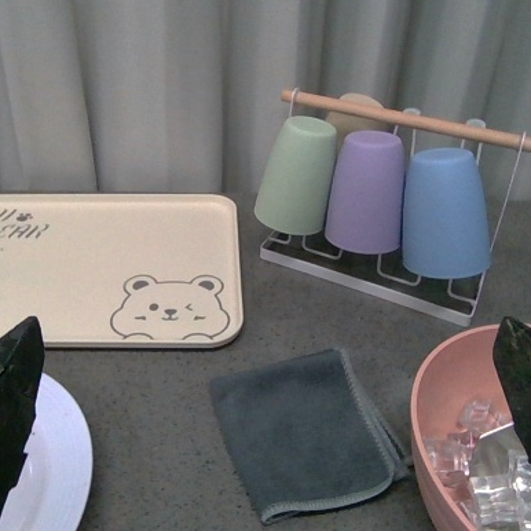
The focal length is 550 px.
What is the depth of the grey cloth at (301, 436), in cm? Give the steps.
Physical span ≈ 12.3 cm
Edge pixels: (230, 455), (381, 417)
Apparent span = √((381 − 230)² + (455 − 417)²) = 156 px
Distance from the camera = focal length × physical span / apparent span = 550 × 12.3 / 156 = 43.4 cm
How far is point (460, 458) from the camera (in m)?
0.362
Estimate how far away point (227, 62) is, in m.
0.716
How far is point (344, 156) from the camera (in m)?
0.537
